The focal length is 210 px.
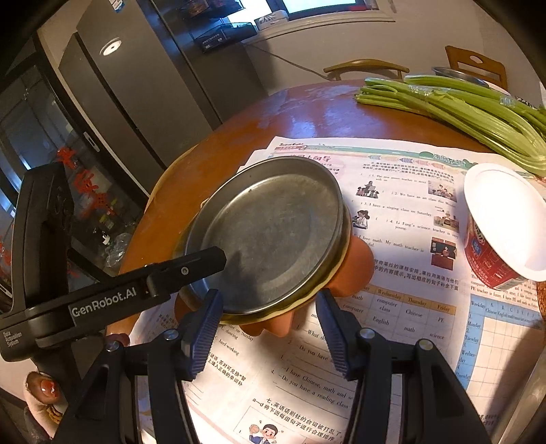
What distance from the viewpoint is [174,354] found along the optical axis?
0.065m

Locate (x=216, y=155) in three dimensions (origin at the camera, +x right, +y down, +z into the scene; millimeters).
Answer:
(-108, -164, 379)

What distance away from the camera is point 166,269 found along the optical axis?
0.359 ft

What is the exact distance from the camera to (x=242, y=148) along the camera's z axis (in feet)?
1.166

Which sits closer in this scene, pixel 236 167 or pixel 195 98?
pixel 236 167

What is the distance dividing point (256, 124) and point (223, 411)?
0.487 m

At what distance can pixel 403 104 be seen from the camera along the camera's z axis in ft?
0.870

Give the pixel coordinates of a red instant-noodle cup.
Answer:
[502,222]

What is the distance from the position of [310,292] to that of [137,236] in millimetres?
322

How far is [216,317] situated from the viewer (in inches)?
4.01

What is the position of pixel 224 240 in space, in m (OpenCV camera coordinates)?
(-0.042, 0.002, 0.186)

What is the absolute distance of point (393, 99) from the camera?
27.4cm

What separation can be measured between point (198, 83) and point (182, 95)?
87 millimetres

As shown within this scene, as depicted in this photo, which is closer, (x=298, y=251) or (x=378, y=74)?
(x=298, y=251)

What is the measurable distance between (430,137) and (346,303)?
0.270 meters

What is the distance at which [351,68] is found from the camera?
837 mm

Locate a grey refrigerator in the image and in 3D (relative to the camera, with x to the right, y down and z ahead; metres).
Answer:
(143, 85), at (-0.570, -0.683, 0.613)

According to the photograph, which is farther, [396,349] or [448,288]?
[448,288]

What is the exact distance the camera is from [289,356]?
0.428 feet
